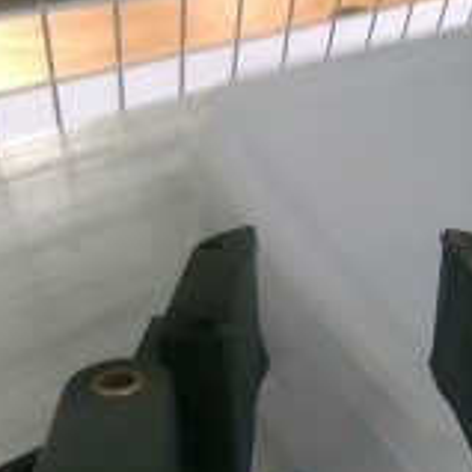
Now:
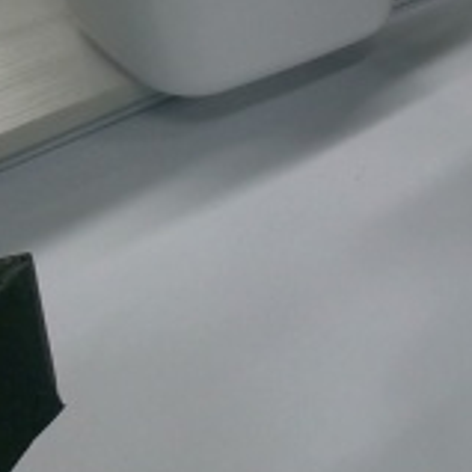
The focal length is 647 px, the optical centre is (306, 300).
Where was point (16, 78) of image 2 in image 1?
hidden
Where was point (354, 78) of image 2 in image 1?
out of view
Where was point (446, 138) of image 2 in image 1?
out of view
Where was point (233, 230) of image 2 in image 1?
out of view
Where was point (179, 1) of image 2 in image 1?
[427, 435]
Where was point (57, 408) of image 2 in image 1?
on the gripper
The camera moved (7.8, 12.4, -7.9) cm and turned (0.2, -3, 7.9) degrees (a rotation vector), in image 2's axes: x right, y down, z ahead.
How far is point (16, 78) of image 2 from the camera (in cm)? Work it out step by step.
In image 1: hidden, so can't triangulate
Estimated depth: about 24.7 cm
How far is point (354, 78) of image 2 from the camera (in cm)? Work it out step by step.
In image 1: out of view, so can't triangulate
Estimated depth: about 28.0 cm
